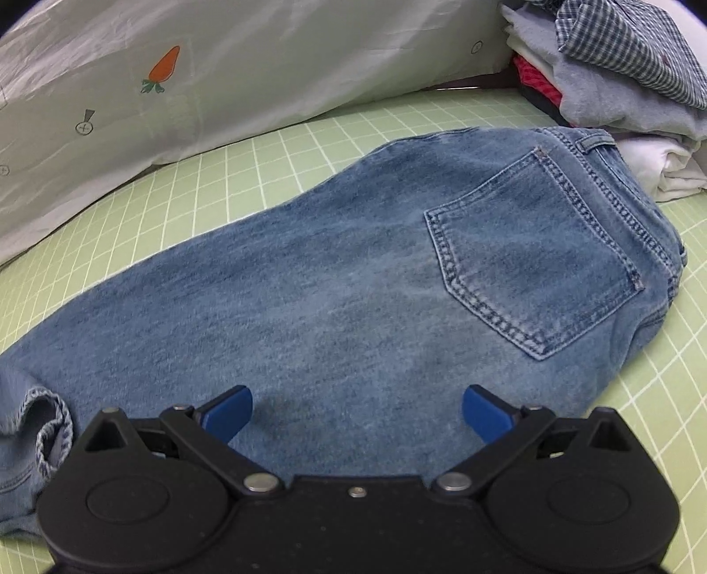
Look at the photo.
From where this photo was taken, how far away is the jeans seen at [354, 287], in cm? -> 19.0 centimetres
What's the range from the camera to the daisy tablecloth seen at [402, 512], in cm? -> no daisy tablecloth in this image
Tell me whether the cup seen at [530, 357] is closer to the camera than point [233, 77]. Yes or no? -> not in frame
